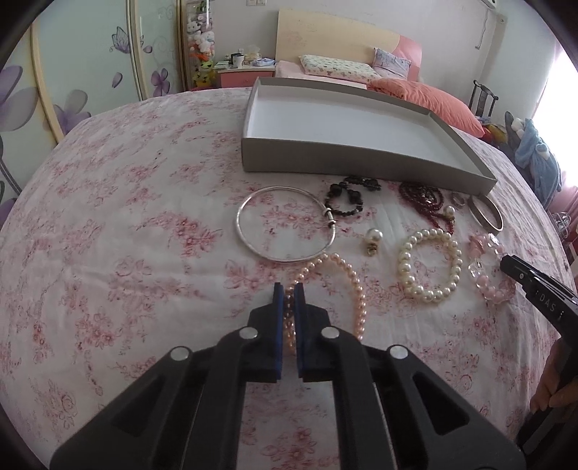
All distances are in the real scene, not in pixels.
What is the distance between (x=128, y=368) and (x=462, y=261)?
0.870 ft

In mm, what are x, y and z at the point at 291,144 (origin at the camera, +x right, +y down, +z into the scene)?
(2, -72, 164)

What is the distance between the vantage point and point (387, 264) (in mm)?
146

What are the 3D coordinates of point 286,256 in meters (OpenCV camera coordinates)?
(-0.001, 0.013, 0.144)

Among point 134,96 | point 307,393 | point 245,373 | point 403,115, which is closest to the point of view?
point 245,373

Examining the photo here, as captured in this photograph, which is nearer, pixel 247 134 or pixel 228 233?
pixel 228 233

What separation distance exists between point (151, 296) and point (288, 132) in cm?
21.2

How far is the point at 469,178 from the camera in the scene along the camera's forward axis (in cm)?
19.0

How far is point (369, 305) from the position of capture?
128 mm

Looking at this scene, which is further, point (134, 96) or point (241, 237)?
point (134, 96)

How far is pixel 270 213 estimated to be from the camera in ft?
0.54

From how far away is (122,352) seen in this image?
0.09 meters

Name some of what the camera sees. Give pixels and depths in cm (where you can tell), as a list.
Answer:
- tray (361, 163): 18.2 cm
- pink pearl strand (356, 286)

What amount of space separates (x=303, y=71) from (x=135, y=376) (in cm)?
192.3

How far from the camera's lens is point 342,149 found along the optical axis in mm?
169

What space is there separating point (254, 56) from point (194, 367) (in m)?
2.15

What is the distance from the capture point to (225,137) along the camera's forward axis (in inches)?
8.72

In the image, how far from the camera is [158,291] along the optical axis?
0.12 metres
